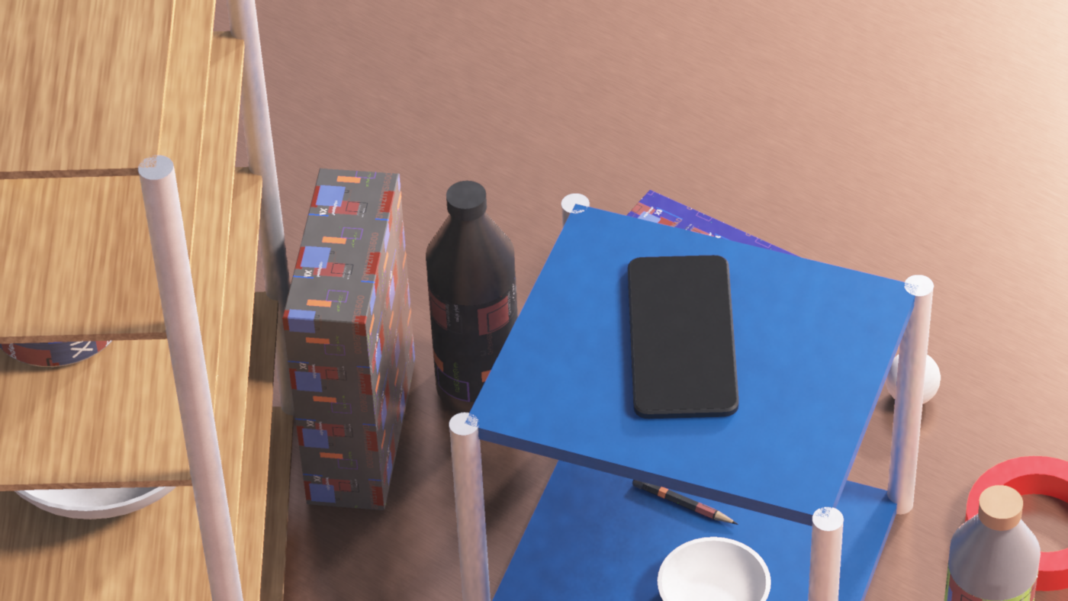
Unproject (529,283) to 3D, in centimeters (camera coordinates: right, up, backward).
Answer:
(-0.4, 1.4, -253.5)

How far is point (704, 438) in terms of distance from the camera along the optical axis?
2.10 metres

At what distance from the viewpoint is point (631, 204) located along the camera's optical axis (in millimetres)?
2595

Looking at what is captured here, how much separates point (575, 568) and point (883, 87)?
598 mm

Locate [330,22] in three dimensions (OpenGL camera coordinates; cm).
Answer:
(-18.1, 24.8, -276.3)

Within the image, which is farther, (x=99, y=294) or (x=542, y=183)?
(x=542, y=183)

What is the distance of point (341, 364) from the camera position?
7.402 feet

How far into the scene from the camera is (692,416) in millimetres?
2107

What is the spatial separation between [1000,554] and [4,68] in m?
0.80

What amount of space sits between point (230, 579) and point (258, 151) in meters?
0.41

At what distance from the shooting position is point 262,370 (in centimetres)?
229.2

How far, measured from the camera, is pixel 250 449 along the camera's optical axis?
2239 millimetres

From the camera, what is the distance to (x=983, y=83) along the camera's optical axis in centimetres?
268.3

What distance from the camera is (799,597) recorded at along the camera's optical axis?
7.513ft

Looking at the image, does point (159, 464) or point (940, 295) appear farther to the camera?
point (940, 295)

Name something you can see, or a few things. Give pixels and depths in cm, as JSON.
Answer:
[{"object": "pencil", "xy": [683, 501], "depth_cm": 234.7}]

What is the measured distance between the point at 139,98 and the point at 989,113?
1.12 meters
